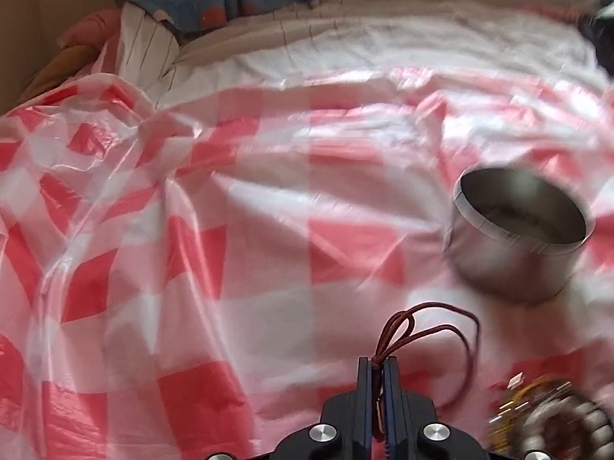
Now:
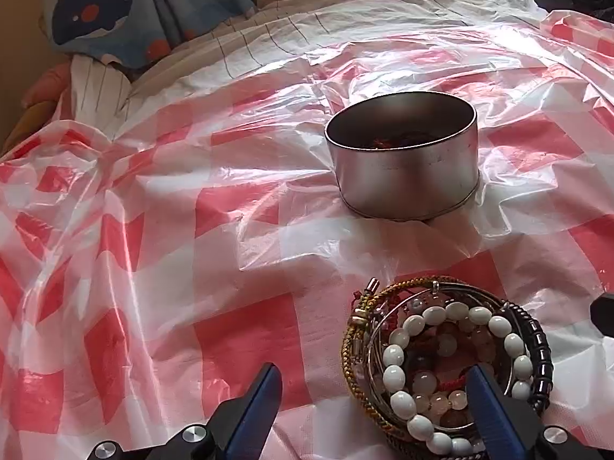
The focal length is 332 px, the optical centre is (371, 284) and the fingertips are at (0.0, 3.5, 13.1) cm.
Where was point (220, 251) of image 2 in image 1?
[346, 309]
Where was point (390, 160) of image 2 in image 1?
[519, 246]
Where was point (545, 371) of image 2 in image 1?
out of view
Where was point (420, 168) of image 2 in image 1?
[540, 259]
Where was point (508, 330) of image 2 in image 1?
[596, 426]
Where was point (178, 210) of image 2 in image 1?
[280, 239]
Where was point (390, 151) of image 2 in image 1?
[521, 237]
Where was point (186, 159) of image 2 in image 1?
[277, 171]
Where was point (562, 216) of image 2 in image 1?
out of view
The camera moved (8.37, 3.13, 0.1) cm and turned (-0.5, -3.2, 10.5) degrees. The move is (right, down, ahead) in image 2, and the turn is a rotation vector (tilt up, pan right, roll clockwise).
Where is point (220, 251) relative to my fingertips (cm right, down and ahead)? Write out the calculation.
Match in image 1: (346, 309)
Lens distortion: too large to triangulate
Depth ≈ 17.2 cm
Right of the camera ≈ -8.5 cm
Down from the camera ≈ -1.9 cm
From the fingertips = (right, down, depth) − fingertips = (-8.5, -1.9, 17.2) − (0.0, 3.5, 13.1) = (-8.5, -5.4, 4.1) cm
Between the fingers? no
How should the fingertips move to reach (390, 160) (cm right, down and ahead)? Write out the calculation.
Match in image 1: (519, 246)
Lens distortion: too large to triangulate
Depth ≈ 16.8 cm
Right of the camera ≈ 1.0 cm
Down from the camera ≈ -6.6 cm
From the fingertips = (right, down, depth) − fingertips = (1.0, -6.6, 16.8) − (0.0, 3.5, 13.1) = (1.0, -10.1, 3.7) cm
Between the fingers? no
